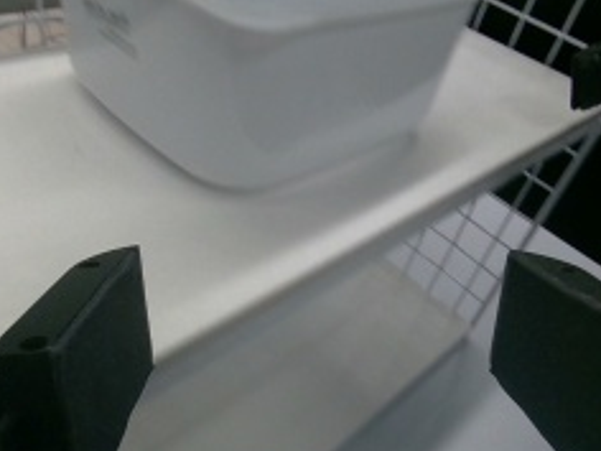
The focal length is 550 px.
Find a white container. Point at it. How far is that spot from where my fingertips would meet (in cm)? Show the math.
Where the fingertips would meet: at (335, 332), depth: about 11.2 cm
White container: at (261, 82), depth: about 14.7 cm
Forward = object depth - fingertip depth = 14.7 - 11.2 = 3.5 cm
Right of the fingertips: about -1.6 cm
Down from the fingertips: about -6.5 cm
Straight-line distance = sqrt(forward^2 + right^2 + down^2) = sqrt(3.5^2 + (-1.6)^2 + (-6.5)^2) = 7.6 cm
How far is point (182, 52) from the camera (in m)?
0.151
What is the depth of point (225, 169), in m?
0.167
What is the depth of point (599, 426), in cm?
8.0
